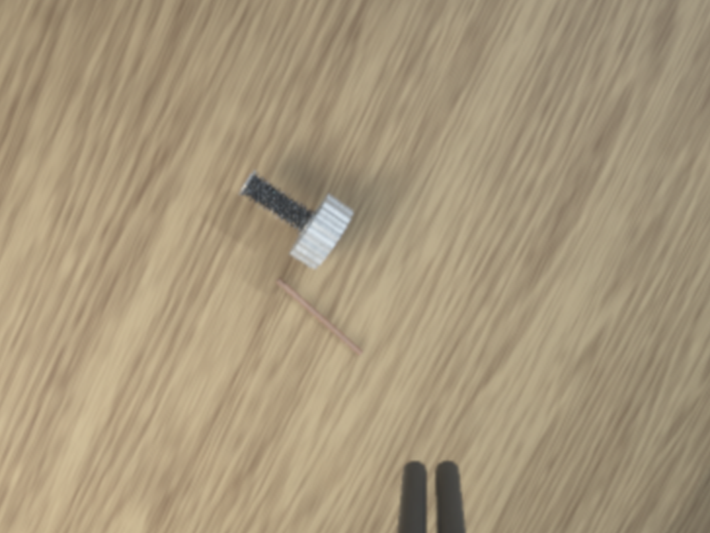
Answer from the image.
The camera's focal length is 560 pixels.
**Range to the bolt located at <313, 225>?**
0.368 m

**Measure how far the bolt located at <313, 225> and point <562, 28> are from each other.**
0.243 m

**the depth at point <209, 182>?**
0.404 m

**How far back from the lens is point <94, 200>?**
0.396 m

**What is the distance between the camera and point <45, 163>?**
0.391 m

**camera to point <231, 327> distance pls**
0.413 m

